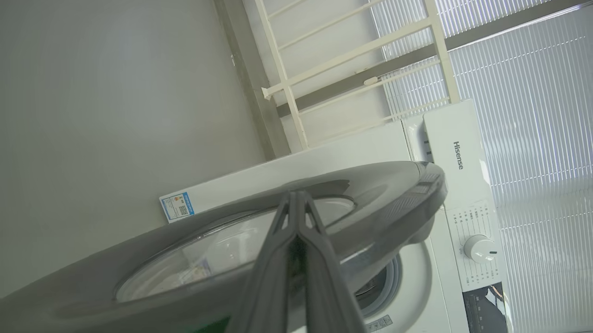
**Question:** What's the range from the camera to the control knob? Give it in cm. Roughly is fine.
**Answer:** 45

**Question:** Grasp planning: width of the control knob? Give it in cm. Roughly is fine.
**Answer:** 6

